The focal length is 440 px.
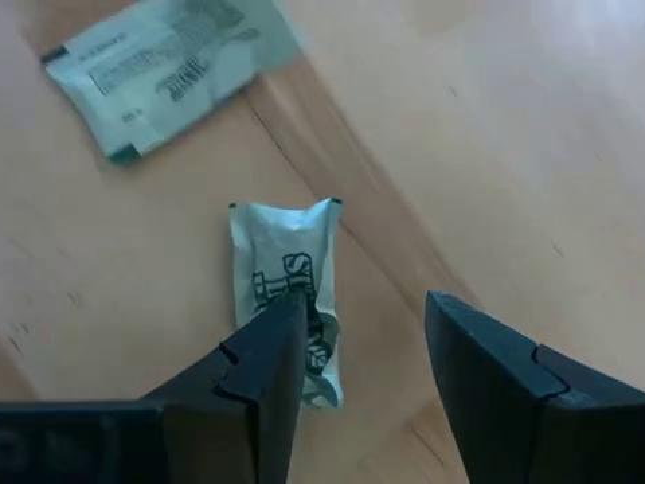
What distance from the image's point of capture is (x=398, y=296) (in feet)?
0.37

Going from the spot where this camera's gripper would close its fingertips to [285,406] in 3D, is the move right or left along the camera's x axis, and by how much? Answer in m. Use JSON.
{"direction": "left", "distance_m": 0.020}

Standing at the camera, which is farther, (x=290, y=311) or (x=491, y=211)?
(x=491, y=211)

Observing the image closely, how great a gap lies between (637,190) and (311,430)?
11.5 cm

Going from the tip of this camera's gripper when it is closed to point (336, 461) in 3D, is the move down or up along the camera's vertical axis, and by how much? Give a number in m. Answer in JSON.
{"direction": "down", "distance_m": 0.036}

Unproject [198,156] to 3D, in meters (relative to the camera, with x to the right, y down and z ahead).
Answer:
(-0.031, -0.022, 0.112)

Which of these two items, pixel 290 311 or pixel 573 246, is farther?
pixel 573 246

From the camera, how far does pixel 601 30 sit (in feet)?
0.42

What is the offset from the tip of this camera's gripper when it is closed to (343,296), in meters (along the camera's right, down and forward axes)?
(-0.008, -0.004, 0.003)

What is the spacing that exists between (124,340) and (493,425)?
83 mm

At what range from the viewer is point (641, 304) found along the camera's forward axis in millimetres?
122

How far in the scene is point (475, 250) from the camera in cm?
11.8

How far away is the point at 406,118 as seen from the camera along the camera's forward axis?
0.12m

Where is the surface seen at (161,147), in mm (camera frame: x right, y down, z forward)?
(-40, -24, 111)

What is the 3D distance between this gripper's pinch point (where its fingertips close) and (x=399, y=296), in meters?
0.01

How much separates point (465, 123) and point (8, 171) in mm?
117

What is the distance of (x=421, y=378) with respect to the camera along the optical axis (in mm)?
113

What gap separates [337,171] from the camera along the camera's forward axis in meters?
0.12

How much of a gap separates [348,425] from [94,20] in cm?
12.1

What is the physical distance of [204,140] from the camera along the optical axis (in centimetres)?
11.2

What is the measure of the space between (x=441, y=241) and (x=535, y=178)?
0.03 meters

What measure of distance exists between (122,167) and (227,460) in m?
0.08

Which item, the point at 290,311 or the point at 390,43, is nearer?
the point at 290,311

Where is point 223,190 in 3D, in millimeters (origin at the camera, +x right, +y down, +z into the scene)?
(-25, -13, 111)

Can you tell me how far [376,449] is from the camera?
0.359ft
